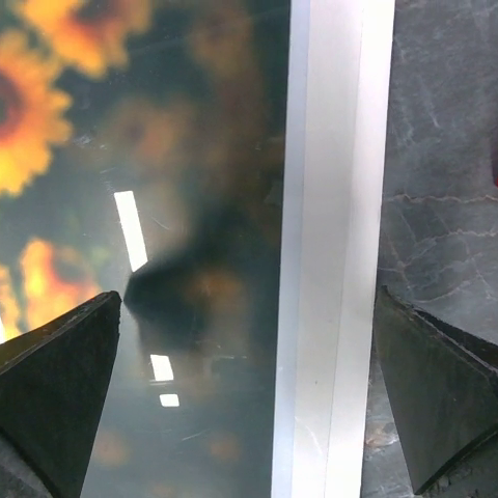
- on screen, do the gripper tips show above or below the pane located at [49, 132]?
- below
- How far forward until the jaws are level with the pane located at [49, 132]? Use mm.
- ~45 mm
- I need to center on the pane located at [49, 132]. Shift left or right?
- left
